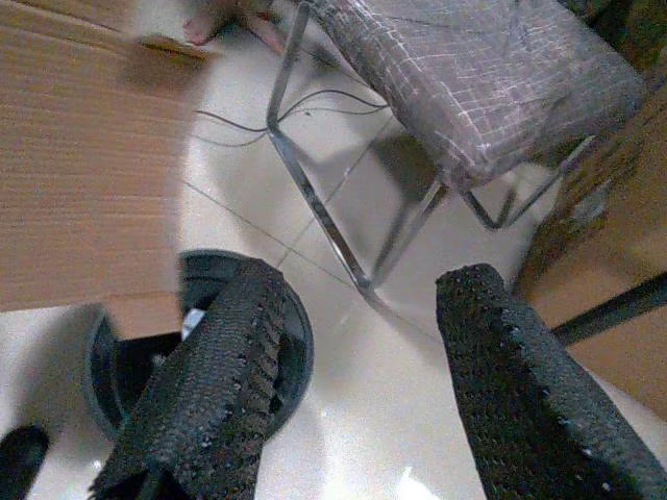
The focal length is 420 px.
the spot at (118,132) depth from viewpoint ... 214 mm
the spot at (391,24) depth estimate ... 528 mm
sensor-to-spot at (278,314) distance ... 92 mm
closest between the spot at (365,481) and the spot at (217,330) ... The spot at (217,330)
the spot at (278,314) to the spot at (365,481) dist ... 656 mm
closest to lens, the spot at (532,429) or the spot at (371,213) ... The spot at (532,429)
